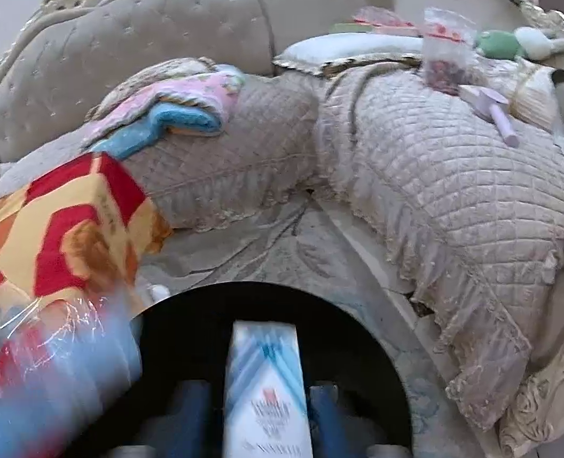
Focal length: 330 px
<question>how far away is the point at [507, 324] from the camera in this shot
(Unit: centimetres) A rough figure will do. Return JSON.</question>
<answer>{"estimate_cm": 41}</answer>
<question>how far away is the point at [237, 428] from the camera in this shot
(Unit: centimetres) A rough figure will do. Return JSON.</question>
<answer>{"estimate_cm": 8}</answer>
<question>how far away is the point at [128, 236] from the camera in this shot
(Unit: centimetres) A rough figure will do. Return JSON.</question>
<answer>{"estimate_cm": 49}</answer>
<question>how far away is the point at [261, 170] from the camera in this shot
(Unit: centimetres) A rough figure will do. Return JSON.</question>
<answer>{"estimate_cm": 107}</answer>
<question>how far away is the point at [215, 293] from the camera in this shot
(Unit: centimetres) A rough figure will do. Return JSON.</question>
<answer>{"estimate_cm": 22}</answer>
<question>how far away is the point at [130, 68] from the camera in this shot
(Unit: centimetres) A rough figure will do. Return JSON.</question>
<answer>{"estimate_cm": 125}</answer>
